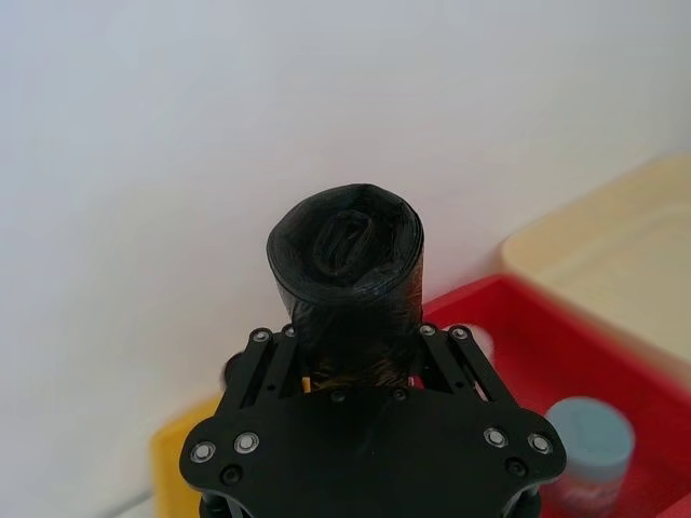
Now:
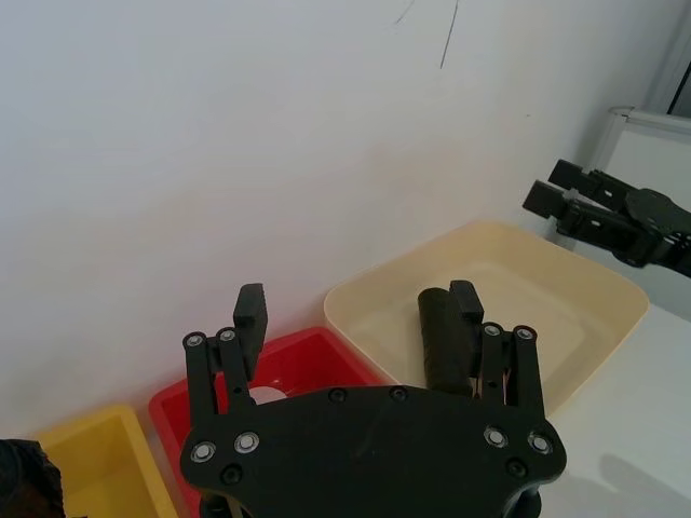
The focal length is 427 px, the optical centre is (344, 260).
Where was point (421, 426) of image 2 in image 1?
on the gripper
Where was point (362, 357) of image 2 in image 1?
[555, 297]
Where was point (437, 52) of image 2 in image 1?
out of view
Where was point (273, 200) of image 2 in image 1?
[447, 149]
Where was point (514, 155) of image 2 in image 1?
out of view
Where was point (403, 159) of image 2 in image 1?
[572, 94]
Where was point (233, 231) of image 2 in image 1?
[414, 183]
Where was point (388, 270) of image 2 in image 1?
[563, 219]
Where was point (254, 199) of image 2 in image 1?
[430, 149]
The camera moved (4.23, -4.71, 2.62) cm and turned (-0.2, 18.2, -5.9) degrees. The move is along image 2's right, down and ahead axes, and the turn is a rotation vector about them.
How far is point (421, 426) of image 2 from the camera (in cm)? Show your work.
In image 1: it moves with the camera, so can't triangulate
Depth by eye: about 10.5 cm
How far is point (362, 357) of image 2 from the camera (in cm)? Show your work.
In image 1: (555, 297)
Lens distortion: small
Without the rotation = (555, 297) rotated by (0.2, -18.2, 5.9) degrees = (401, 305)
Disparity in y = 305 - 357 = -52 px
Pixels from centre = 305 - 260 = 45 px
Depth = (focal length * move down - pixels from centre * move ahead) / disparity = (427 * (-4.71) - 45 * 2.62) / (-52) = (-2011.17 - 117.9) / (-52) = -2129.07 / (-52) = 40.9 cm
